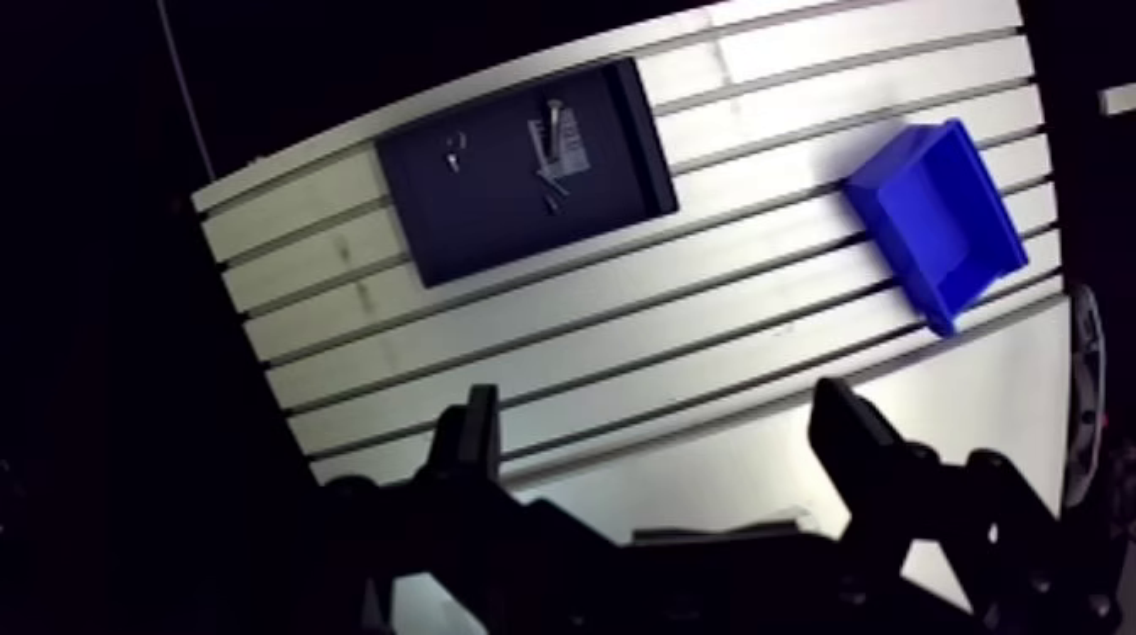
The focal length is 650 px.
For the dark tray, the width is 127 millimeters.
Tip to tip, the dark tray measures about 207 millimeters.
